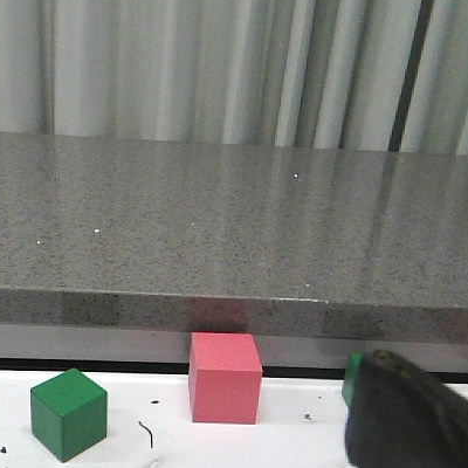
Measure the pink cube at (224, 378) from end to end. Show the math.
True span: about 8.1 cm
Opposite edges: (223, 421), (226, 333)
Span in the image = sqrt((226 - 223)^2 + (421 - 333)^2) = 88 px
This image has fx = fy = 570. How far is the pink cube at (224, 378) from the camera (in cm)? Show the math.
Distance = focal length * true span / span in the image = 570 * 8.1 / 88 = 52.5 cm
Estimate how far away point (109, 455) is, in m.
0.49
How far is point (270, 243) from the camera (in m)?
0.68
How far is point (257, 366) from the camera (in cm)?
51.4
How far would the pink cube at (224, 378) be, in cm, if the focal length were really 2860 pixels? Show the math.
Distance = focal length * true span / span in the image = 2860 * 8.1 / 88 = 263.2 cm
